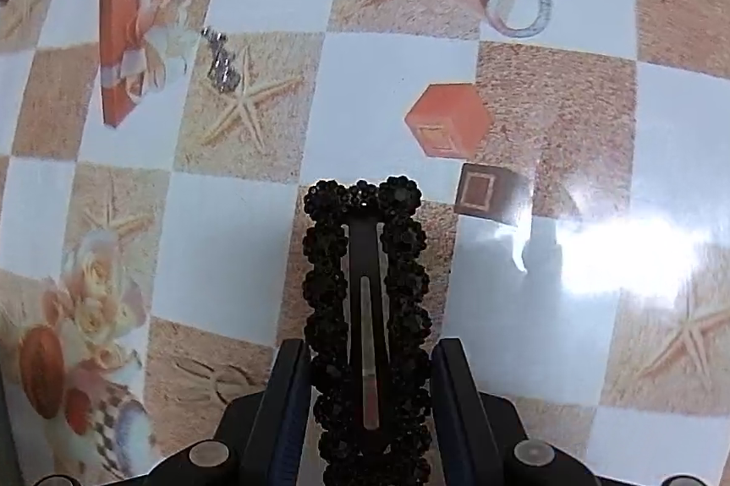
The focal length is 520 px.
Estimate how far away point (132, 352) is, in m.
0.221
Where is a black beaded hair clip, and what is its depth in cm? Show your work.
Location: (370, 368)
Opposite edges: (305, 339), (429, 332)
Apparent size = sqrt((429 - 305)^2 + (339 - 332)^2) = 124 px
Actual size: about 2.9 cm
Depth = focal length * actual size / apparent size = 520 * 2.9 / 124 = 12.2 cm
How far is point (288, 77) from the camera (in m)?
0.212
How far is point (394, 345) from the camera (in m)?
0.117
